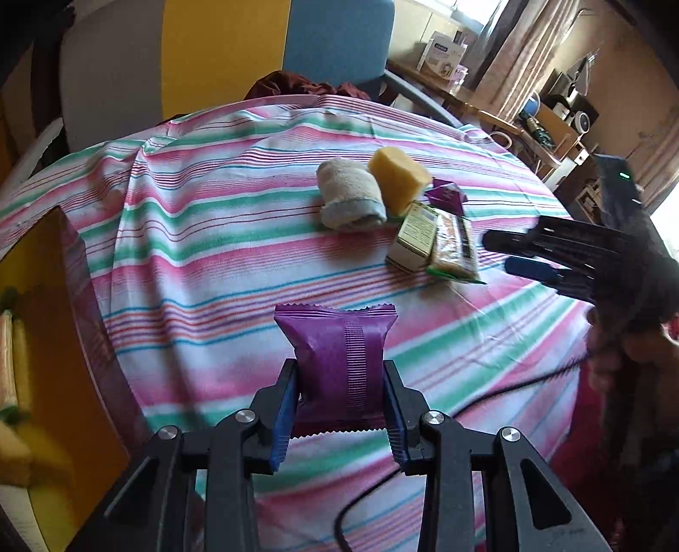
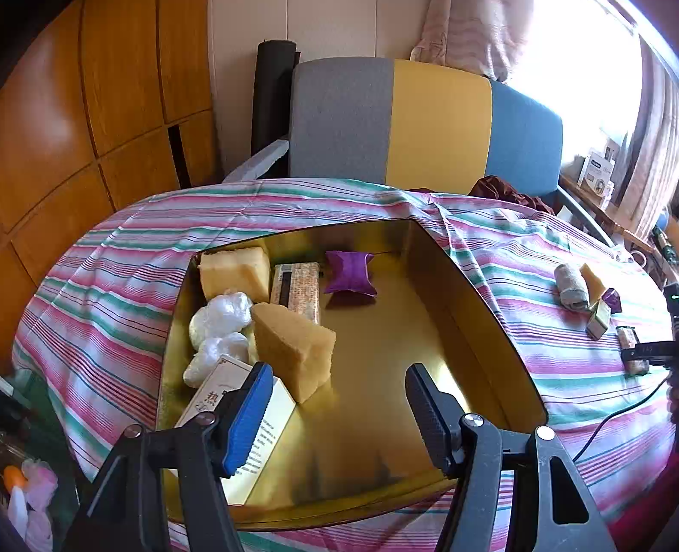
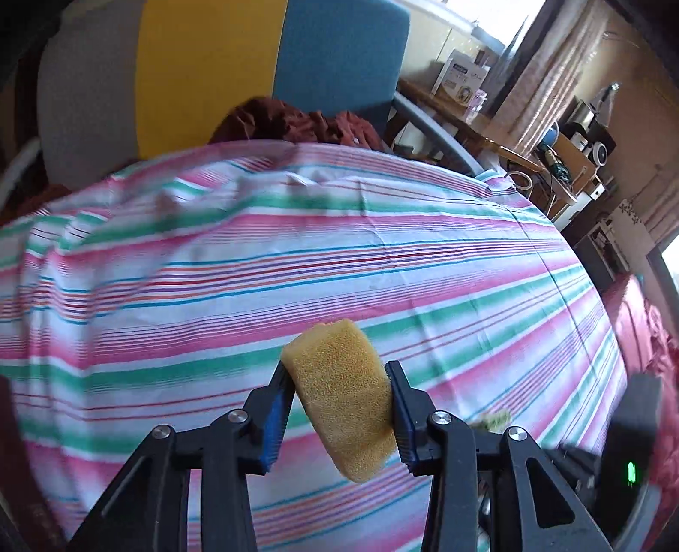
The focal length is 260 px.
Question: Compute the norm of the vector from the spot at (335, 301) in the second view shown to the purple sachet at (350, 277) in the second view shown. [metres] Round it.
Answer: 0.03 m

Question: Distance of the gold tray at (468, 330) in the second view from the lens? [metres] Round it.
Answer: 0.24 m

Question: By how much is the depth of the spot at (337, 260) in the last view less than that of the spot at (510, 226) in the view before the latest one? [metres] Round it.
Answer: 0.18 m

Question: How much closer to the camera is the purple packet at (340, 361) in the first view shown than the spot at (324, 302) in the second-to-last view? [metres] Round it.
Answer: 0.18 m

